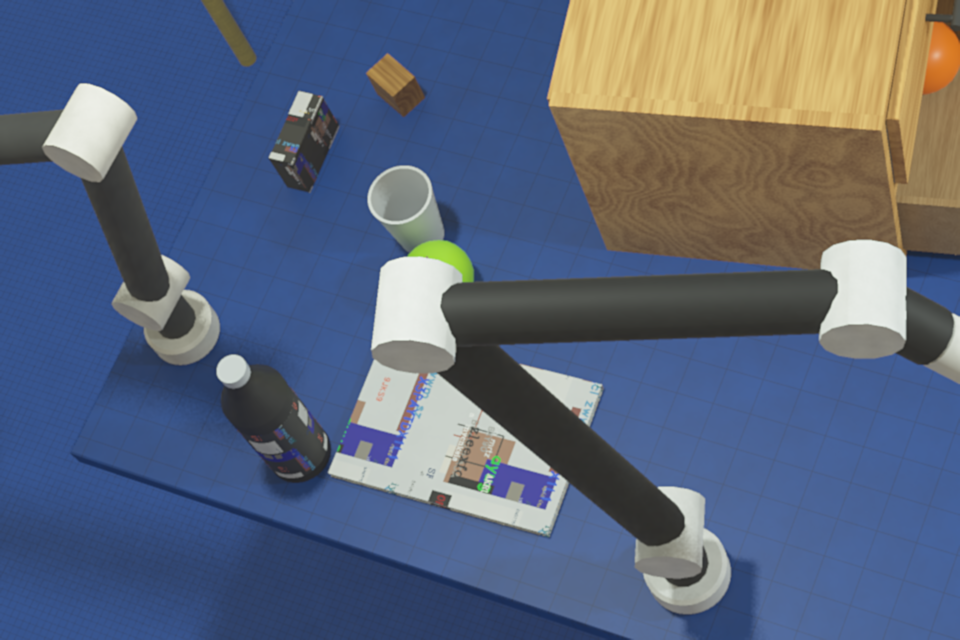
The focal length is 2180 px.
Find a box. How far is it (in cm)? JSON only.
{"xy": [304, 141], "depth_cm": 241.5}
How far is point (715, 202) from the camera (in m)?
2.181
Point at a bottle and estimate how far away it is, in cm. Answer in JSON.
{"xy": [273, 420], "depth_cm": 217.4}
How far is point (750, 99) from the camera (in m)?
2.025
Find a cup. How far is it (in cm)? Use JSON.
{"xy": [406, 206], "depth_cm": 238.8}
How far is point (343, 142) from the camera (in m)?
2.478
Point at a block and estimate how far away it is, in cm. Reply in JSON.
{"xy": [395, 85], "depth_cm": 243.9}
